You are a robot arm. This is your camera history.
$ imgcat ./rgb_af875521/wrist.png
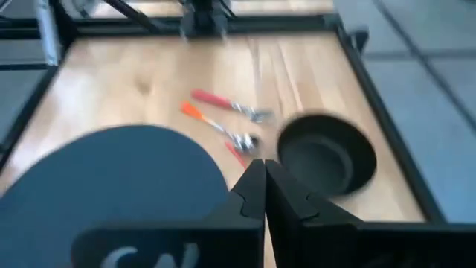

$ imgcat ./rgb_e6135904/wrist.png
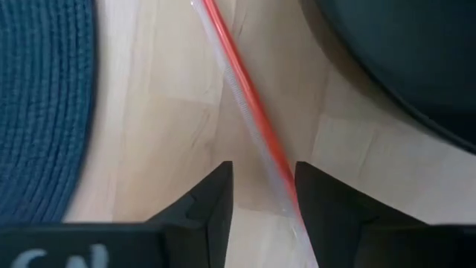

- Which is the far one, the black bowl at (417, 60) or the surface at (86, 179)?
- The surface at (86, 179).
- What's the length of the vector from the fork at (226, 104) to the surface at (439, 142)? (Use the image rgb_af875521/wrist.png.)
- Around 1.672 m.
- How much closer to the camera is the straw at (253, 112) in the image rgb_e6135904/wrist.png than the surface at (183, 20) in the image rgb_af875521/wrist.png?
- 0.539 m.
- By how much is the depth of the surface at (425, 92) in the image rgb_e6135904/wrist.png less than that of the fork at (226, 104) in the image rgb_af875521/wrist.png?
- 0.430 m.
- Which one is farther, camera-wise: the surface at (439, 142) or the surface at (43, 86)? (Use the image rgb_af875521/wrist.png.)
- The surface at (439, 142).
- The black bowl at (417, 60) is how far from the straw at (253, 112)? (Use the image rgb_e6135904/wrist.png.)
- Around 0.082 m.
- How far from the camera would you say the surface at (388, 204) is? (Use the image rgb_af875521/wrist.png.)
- Around 0.413 m.
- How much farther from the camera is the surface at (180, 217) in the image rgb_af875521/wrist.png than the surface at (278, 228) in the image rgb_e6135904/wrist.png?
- 0.251 m.
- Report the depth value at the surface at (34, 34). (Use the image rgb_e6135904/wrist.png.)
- Around 0.126 m.
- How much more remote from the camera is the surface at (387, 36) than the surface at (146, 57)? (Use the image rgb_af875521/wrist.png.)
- Around 1.658 m.
